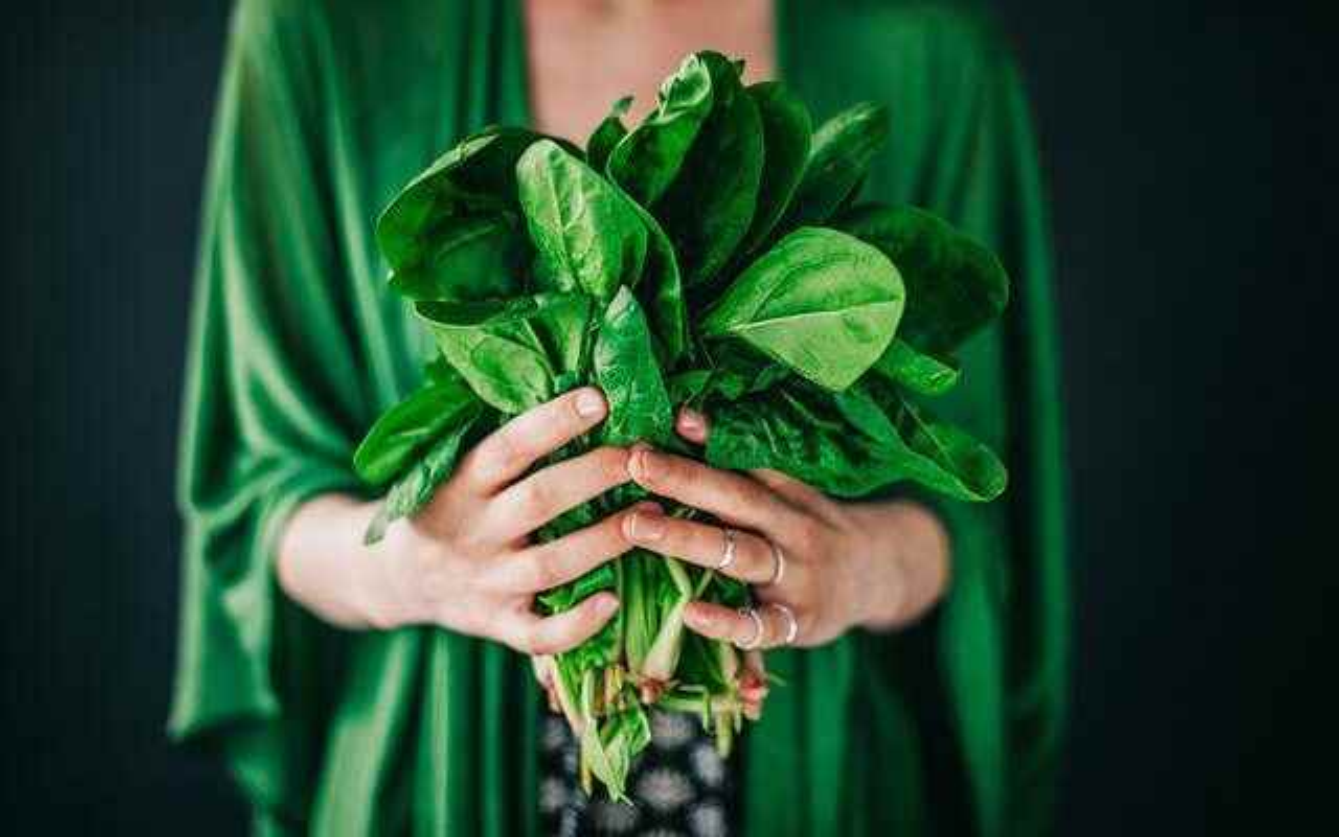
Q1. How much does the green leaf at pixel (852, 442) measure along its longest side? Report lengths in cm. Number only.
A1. 13.2

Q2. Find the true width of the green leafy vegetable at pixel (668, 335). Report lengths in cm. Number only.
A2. 27.8

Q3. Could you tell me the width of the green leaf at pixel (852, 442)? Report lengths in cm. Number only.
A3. 5.1

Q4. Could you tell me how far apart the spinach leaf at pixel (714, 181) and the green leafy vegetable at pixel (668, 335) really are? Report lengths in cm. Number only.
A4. 7.0

